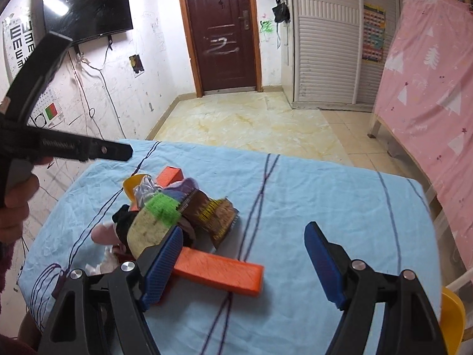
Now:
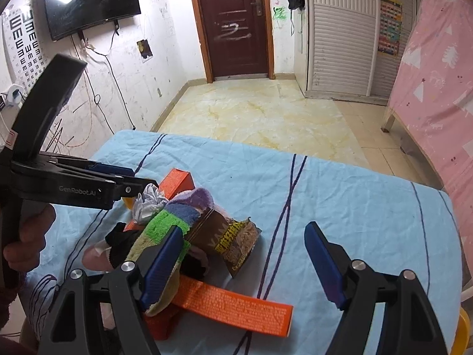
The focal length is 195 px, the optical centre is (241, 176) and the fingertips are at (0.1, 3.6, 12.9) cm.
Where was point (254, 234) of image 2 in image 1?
[231, 211]
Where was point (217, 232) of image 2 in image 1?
[201, 206]
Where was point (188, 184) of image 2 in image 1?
[179, 176]
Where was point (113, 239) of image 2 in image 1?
[119, 216]
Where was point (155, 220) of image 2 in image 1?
[153, 200]
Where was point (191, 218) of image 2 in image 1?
[181, 198]
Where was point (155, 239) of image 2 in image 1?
[152, 212]
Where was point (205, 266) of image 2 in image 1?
[193, 238]
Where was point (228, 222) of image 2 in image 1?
[209, 199]
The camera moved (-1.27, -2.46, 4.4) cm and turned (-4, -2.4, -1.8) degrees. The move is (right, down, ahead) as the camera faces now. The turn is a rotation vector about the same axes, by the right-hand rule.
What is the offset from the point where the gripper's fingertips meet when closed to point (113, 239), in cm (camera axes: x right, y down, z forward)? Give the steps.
Same point in image 1: (119, 216)
Lens distortion: too large to triangulate
Depth ≈ 11.4 cm
Right of the camera ≈ -9.4 cm
Down from the camera ≈ 4.5 cm
Offset = (right, down, depth) - fingertips = (-9.4, 4.5, 11.4) - (0.1, 3.6, 12.9) = (-9.5, 0.9, -1.5) cm
Between the fingers? no
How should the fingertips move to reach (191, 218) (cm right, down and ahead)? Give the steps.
Same point in image 1: (181, 198)
Lens distortion: small
Corrected for the turn = (181, 198) rotated by (4, 2.4, 1.8) degrees = (190, 182)
Parallax in y = 182 - 218 = -36 px
Pixels from centre = 182 - 176 = 6 px
Depth = (focal length * move down - pixels from centre * move ahead) / parallax = (195 * (-2.46) - 6 * 4.4) / (-36) = (-479.7 - 26.4) / (-36) = -506.1 / (-36) = 14.1 cm
Right of the camera ≈ -3.8 cm
Down from the camera ≈ 3.1 cm
Offset = (right, down, depth) - fingertips = (-3.8, 3.1, 14.1) - (0.1, 3.6, 12.9) = (-3.9, -0.5, 1.2) cm
Between the fingers? maybe
